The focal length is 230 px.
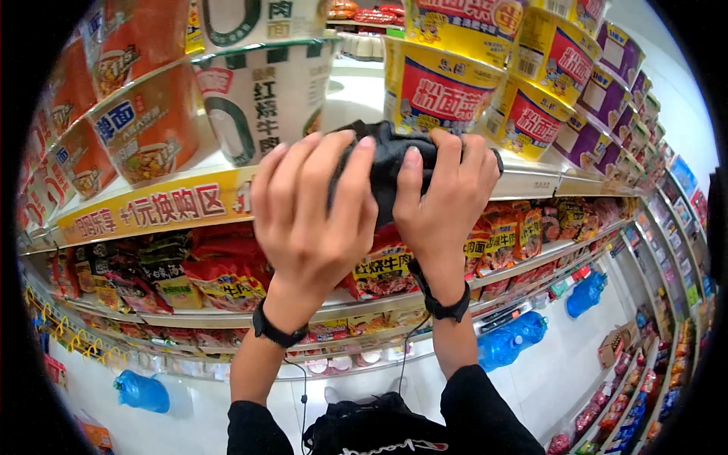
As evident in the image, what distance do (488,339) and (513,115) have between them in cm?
124.5

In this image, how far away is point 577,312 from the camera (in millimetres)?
1224

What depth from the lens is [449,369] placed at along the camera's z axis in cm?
30.8

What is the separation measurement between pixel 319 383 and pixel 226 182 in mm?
1804

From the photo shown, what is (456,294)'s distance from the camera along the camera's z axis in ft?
0.83

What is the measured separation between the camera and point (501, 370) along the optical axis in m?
0.93

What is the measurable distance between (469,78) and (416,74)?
5.2cm

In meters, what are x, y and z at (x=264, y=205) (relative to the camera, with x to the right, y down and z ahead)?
(-0.069, -0.014, 0.143)

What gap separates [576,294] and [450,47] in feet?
6.83

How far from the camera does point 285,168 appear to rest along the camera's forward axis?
0.14 meters

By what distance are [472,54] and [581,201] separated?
900 millimetres

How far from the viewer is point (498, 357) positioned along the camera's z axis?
93.7cm

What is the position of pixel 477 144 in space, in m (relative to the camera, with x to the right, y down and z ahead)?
(0.099, -0.074, 0.186)

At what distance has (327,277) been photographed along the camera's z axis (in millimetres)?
179

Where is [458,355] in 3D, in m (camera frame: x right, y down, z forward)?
(0.134, 0.193, 0.290)

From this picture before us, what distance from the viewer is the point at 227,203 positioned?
0.616ft

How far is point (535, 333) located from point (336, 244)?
139.1 cm

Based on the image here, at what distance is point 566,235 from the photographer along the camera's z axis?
0.60 meters
